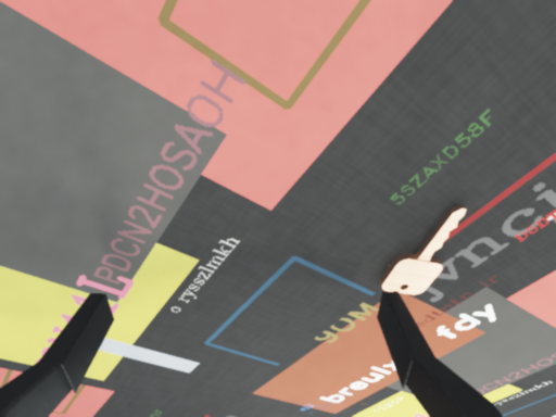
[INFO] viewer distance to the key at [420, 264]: 5.6 inches.
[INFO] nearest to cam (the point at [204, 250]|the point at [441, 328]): The point at [204, 250].
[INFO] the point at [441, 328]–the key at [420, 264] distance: 2.6 inches.
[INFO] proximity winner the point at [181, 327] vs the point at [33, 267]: The point at [33, 267].
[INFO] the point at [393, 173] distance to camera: 4.6 inches.
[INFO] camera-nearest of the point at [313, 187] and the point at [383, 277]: The point at [313, 187].
